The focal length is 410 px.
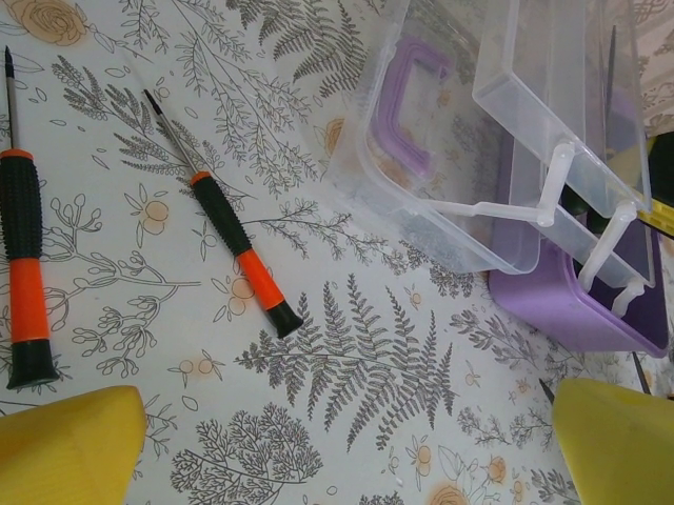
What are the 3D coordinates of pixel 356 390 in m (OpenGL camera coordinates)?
(0.009, -0.081, -0.240)

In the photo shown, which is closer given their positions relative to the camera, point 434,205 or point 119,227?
point 119,227

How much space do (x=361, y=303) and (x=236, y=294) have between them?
81 mm

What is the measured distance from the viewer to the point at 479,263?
272 millimetres

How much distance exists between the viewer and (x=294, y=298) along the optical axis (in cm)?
23.2

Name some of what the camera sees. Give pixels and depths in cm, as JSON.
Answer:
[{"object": "purple handle", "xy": [391, 106], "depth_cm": 31.5}, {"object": "slim black-and-orange screwdriver", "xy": [237, 253], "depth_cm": 21.2}, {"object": "thick black-and-orange screwdriver", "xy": [23, 262], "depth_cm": 15.8}]

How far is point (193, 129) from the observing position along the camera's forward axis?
0.222m

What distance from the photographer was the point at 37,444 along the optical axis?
6.7cm

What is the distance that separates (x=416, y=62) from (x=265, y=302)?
0.258 m

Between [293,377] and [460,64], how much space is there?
1.094 ft

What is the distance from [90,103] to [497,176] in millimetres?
325

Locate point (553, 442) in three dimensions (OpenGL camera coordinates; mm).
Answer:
(175, -156, -334)

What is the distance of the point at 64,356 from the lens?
167mm

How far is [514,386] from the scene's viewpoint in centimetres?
32.2

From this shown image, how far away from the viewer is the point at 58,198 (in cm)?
17.9

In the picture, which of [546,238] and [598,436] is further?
[546,238]

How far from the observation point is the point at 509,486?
0.957ft

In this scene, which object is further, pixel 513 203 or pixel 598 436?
pixel 513 203
